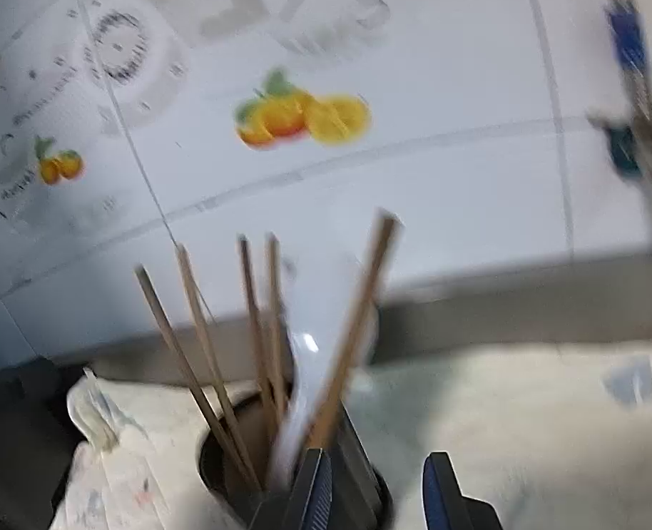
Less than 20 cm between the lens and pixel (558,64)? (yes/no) No.
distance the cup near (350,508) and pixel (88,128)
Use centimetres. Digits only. 37.8
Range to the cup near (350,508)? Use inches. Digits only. 9.5
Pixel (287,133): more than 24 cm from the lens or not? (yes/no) Yes.
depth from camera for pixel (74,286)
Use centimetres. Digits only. 43.9
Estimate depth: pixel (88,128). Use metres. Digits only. 0.343
